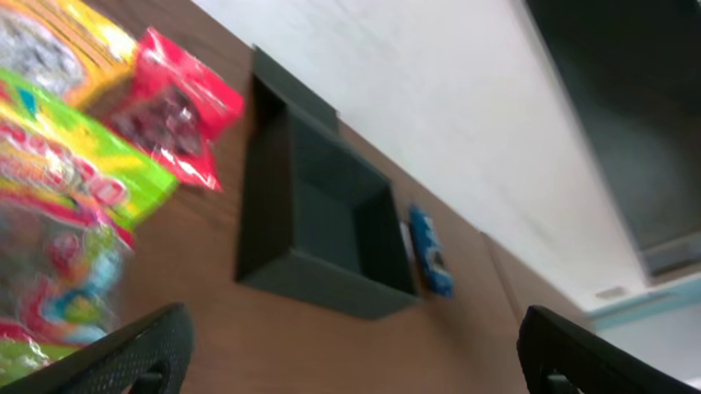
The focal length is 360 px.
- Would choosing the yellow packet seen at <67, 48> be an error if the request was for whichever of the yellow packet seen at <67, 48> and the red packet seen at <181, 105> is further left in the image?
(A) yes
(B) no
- B
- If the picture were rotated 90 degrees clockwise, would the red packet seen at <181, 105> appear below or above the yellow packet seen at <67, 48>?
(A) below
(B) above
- A
